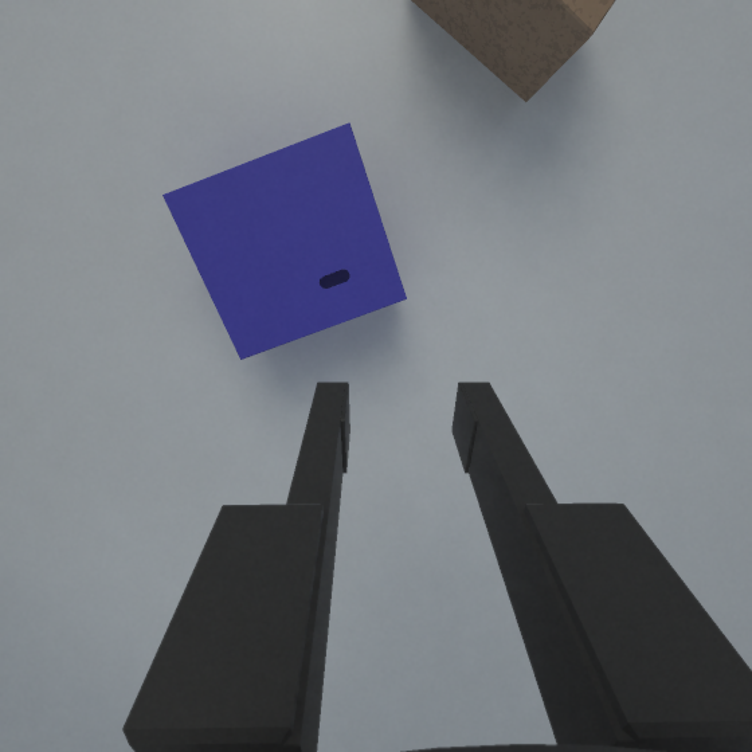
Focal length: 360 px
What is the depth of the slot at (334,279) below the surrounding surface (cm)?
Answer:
1.1 centimeters
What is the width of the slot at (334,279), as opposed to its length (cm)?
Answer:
0.7 centimeters
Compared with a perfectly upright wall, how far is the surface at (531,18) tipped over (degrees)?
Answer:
0°
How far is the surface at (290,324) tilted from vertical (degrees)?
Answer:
90°
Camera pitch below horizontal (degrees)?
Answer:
74°
